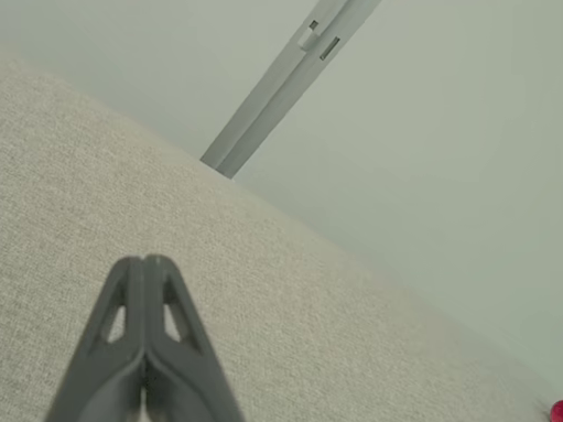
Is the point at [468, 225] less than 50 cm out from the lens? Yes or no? no
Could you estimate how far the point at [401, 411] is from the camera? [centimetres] 38.6 cm
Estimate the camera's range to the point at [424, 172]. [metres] 0.940 m
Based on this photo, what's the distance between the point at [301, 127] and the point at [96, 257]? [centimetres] 61.7 cm
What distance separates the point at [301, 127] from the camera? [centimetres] 86.7 cm
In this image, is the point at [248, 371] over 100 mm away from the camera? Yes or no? yes
